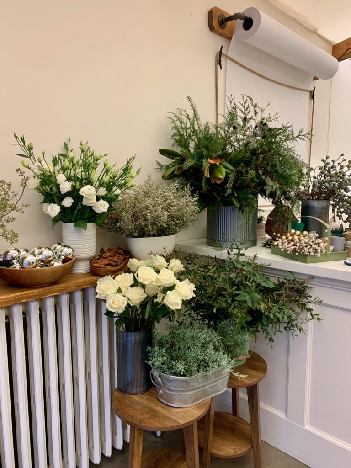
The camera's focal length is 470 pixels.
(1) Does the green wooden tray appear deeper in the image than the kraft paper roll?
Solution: Nope.
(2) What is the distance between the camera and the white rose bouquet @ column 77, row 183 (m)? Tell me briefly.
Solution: Somewhere near 1.73 metres.
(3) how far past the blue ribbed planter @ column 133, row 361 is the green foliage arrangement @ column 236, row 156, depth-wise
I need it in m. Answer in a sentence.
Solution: Depth difference is 0.34 metres.
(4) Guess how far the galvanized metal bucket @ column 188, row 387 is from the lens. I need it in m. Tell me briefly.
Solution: Depth: 1.62 metres.
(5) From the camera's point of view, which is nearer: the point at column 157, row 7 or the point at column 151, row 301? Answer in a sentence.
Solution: That would be the point at column 151, row 301.
